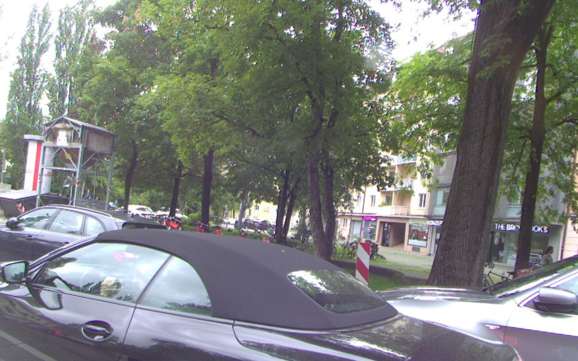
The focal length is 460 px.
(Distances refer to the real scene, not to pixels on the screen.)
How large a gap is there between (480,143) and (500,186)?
3.18 ft

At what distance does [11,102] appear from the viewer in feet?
194

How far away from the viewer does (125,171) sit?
27947mm

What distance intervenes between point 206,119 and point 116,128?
34.9ft

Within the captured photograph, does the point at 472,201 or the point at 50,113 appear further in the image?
the point at 50,113

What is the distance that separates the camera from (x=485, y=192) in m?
9.68

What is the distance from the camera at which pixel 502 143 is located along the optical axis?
391 inches

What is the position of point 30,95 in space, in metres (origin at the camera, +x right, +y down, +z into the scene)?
(-34.06, -10.78, 60.56)

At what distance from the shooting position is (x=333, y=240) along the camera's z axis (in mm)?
14729

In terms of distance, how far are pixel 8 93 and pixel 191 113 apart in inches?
2418

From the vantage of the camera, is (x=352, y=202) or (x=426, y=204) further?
(x=426, y=204)

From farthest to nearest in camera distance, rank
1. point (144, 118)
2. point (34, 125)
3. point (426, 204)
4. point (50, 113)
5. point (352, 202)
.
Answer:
point (50, 113) > point (34, 125) > point (426, 204) > point (352, 202) > point (144, 118)

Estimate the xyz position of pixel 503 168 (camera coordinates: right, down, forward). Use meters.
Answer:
(4.47, -0.21, 10.08)

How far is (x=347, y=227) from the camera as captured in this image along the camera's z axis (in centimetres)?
6027

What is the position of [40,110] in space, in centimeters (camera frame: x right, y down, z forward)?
(-3746, -1002, 6895)

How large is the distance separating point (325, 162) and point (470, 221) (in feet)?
13.0

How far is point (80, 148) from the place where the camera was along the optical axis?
18.2m

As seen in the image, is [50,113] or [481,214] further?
[50,113]

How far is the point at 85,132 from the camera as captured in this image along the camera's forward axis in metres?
18.3

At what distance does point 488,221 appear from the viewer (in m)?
9.70

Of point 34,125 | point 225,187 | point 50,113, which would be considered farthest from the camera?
point 50,113

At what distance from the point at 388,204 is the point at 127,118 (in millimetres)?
35367

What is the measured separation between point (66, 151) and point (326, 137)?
10.9m
